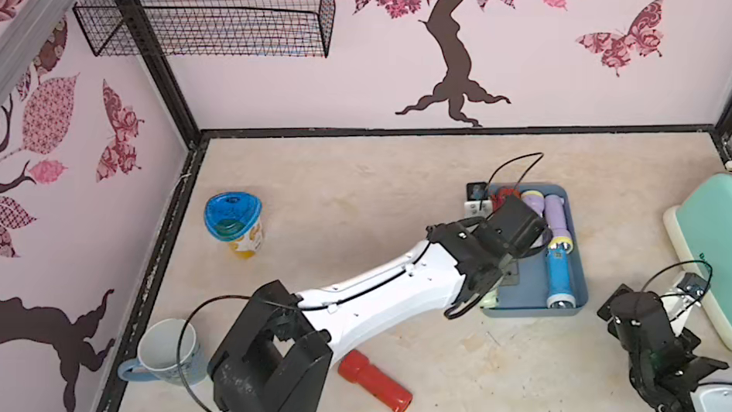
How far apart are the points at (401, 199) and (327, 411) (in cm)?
41.9
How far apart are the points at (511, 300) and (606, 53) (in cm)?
56.0
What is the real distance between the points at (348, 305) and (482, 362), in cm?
46.0
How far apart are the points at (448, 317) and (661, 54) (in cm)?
77.6
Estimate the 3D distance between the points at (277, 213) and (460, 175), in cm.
37.5
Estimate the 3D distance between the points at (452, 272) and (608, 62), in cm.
76.4
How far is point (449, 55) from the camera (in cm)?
114.8
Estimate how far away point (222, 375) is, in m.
0.50
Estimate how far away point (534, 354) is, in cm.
92.1
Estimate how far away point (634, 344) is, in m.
0.71
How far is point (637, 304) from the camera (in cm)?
68.9
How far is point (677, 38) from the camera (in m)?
1.14
